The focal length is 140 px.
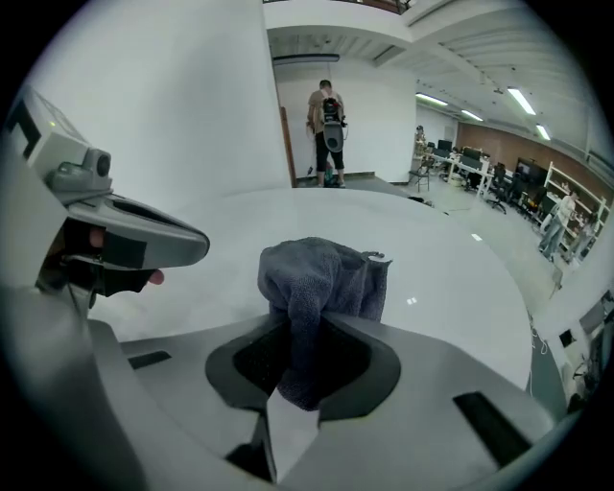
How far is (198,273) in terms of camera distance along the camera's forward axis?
0.587 ft

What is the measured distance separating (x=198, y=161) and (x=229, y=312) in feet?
1.503

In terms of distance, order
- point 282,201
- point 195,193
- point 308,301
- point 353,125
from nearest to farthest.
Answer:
point 308,301
point 282,201
point 195,193
point 353,125

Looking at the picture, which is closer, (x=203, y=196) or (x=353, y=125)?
(x=203, y=196)

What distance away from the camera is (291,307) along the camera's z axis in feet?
0.298

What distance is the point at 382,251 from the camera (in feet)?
0.570

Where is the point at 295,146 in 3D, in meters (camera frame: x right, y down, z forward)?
(-0.205, -1.857, 2.456)

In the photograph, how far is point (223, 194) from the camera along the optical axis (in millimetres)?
419

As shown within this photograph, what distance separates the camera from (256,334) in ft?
0.224

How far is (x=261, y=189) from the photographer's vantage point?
422 millimetres

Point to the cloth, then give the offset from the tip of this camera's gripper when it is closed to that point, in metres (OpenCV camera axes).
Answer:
(322, 288), offset (0.018, -0.023, -0.012)

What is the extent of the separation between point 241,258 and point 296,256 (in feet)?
0.389

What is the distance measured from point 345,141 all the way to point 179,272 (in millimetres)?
3310

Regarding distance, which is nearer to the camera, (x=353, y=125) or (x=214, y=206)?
(x=214, y=206)

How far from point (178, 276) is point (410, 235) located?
1.161ft

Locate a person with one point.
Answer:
(326, 135)

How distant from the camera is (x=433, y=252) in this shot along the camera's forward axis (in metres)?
0.161

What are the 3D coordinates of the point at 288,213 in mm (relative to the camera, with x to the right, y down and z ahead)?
(-36, -59, 276)

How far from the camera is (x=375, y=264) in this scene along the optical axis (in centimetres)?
12.2
